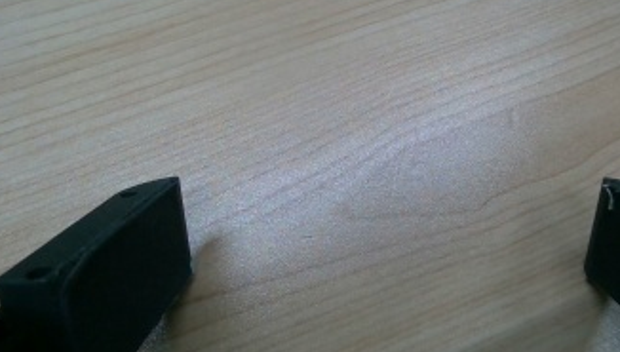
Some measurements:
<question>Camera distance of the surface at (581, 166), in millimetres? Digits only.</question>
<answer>104</answer>
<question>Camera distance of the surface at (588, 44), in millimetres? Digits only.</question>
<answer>121</answer>
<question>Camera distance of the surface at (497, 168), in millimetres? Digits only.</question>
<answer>105</answer>
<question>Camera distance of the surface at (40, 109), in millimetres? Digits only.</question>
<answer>123</answer>
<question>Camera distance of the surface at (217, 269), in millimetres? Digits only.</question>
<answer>100</answer>
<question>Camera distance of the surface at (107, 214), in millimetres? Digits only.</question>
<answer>72</answer>
